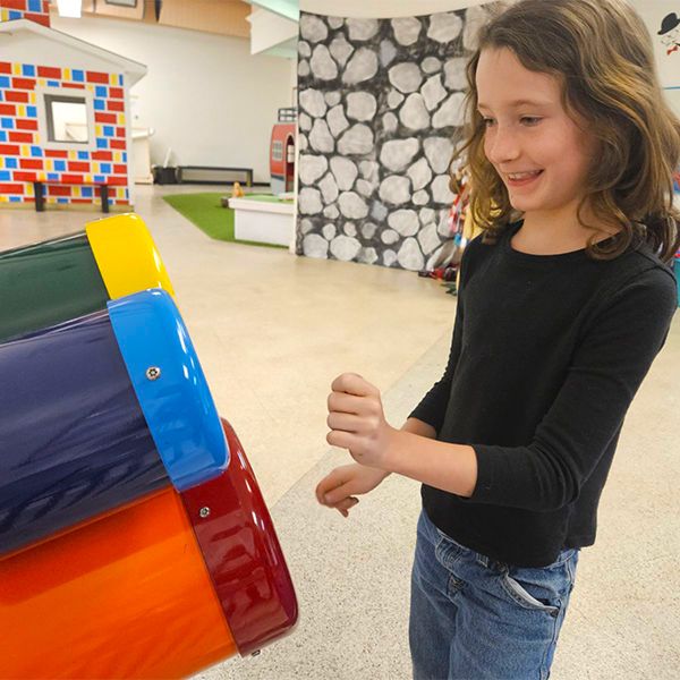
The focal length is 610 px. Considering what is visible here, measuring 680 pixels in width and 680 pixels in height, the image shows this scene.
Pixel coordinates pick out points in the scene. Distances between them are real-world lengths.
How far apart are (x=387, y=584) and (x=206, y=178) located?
453 inches

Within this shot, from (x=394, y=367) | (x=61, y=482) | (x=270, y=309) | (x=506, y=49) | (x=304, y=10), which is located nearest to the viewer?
(x=61, y=482)

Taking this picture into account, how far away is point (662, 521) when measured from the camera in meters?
1.63

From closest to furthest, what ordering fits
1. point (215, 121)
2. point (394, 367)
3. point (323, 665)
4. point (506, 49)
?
1. point (506, 49)
2. point (323, 665)
3. point (394, 367)
4. point (215, 121)

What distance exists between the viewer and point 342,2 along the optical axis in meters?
4.07

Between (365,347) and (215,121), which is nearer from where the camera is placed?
(365,347)

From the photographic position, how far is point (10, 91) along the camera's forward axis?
20.6ft

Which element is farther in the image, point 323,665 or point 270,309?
point 270,309

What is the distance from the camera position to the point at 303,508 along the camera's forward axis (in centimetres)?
158

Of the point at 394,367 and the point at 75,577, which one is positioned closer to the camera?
the point at 75,577

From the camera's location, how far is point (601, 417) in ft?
1.83

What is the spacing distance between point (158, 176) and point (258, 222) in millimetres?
6844

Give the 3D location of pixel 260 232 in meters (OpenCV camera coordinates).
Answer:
(-0.69, -0.93, 5.33)

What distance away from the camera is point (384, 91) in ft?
13.6

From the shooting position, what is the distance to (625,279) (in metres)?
0.58

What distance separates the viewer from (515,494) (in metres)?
0.56

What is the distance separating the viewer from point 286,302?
344 centimetres

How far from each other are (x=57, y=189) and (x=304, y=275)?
4.05 metres

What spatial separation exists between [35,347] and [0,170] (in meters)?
7.11

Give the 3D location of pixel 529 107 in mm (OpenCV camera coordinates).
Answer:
(183, -224, 592)

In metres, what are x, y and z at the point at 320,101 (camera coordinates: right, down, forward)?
(-0.14, -1.70, 4.38)

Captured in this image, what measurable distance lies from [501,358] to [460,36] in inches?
143

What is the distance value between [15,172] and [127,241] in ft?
22.5
